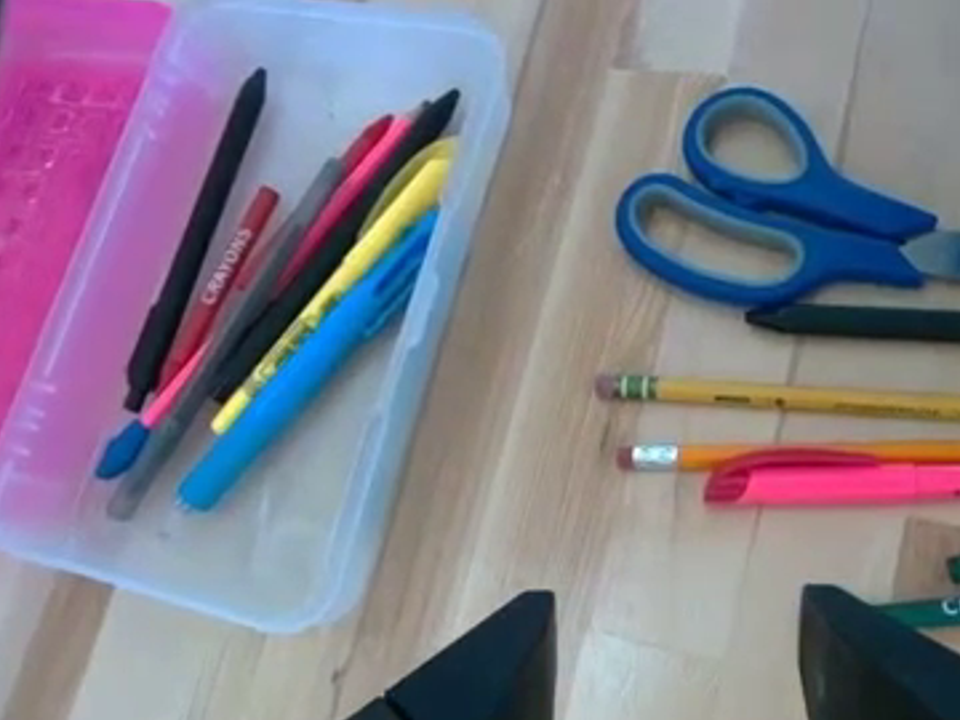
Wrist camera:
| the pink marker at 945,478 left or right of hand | right |
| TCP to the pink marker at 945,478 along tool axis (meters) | 0.143 |
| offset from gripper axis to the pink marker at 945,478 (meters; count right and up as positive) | (0.090, -0.031) |
